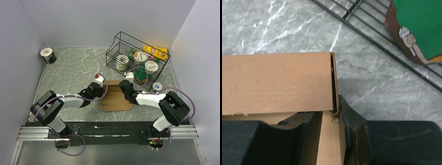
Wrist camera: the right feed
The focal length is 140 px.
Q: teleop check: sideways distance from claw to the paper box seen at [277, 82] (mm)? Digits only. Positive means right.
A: -38
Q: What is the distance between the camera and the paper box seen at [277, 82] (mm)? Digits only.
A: 103
